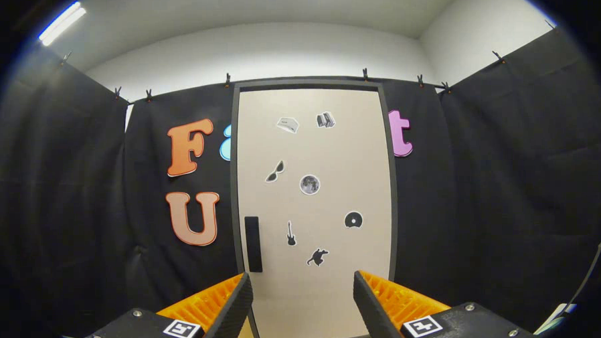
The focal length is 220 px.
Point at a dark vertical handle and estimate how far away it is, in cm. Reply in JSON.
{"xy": [253, 243], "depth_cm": 43.5}
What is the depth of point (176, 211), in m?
0.934
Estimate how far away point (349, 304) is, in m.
0.457
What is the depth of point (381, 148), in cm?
48.0
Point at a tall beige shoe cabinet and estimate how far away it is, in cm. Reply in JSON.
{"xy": [315, 215], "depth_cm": 46.4}
